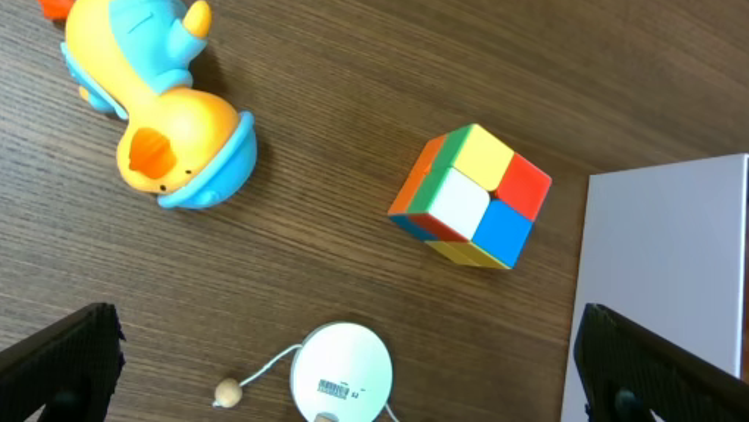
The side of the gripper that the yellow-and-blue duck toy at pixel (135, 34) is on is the left.
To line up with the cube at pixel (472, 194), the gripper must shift right.
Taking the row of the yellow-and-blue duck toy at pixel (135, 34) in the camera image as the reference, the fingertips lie below it.
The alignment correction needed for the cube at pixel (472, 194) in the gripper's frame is 5.5 centimetres to the right and 3.8 centimetres down.
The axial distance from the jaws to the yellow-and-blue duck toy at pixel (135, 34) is 11.7 centimetres.
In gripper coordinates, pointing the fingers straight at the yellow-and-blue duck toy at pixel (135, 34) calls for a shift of 8.3 centimetres to the left and 3.4 centimetres up.
